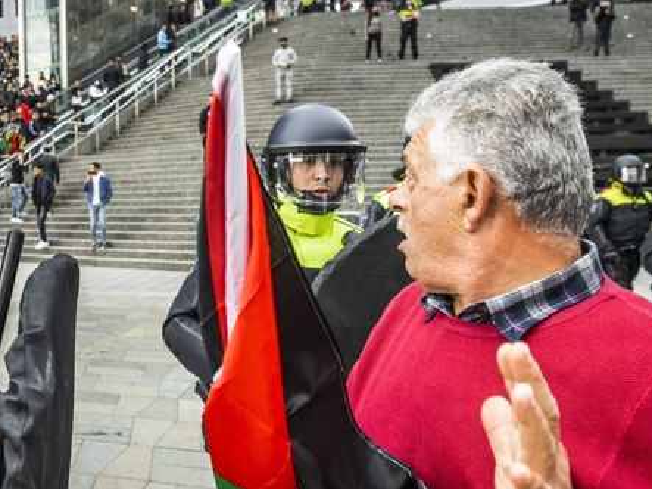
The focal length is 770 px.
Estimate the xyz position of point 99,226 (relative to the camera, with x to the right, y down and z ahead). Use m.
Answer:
(-4.28, -0.35, 13.98)

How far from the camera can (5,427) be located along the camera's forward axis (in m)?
1.16

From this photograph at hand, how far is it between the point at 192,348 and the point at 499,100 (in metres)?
1.37

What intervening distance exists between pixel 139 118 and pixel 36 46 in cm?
533

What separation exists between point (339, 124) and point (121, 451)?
274 centimetres

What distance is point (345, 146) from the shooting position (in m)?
3.36

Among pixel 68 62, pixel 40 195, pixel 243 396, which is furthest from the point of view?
pixel 68 62

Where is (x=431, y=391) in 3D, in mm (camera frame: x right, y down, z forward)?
(176, 254, 1360)

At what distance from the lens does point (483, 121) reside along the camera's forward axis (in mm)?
1349

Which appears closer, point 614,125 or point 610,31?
point 614,125

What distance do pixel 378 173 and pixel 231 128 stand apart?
14293 mm

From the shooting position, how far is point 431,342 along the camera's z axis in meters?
1.43

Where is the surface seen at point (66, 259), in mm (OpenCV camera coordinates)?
(-518, 30, 1470)

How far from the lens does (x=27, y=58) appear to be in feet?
73.4

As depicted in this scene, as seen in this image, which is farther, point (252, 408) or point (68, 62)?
point (68, 62)

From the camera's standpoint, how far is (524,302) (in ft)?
4.31

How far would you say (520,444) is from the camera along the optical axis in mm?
868

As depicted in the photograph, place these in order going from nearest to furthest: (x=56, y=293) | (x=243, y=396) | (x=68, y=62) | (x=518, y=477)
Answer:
(x=518, y=477)
(x=243, y=396)
(x=56, y=293)
(x=68, y=62)

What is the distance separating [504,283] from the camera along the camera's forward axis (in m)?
1.35

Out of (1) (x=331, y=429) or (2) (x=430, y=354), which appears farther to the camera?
(2) (x=430, y=354)

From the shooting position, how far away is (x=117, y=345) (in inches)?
306

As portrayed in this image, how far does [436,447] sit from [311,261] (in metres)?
1.92

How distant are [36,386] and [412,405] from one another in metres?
0.65
